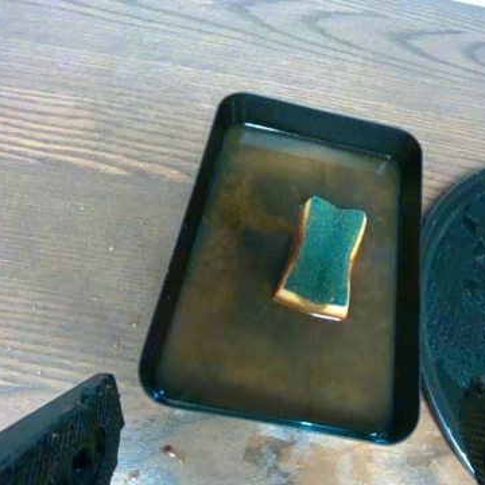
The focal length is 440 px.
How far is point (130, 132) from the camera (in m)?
0.398
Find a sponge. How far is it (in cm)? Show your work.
Pixel: (313, 290)
Edges: (292, 249), (350, 266)
Size in the image = √((350 − 292)² + (266 − 249)²) = 60 px
Real size ≈ 4.7 cm
Distance from the camera = focal length × real size ÷ size in the image = 440 × 4.7 ÷ 60 = 34.5 cm
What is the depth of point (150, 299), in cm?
33.2
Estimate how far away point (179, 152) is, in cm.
39.7
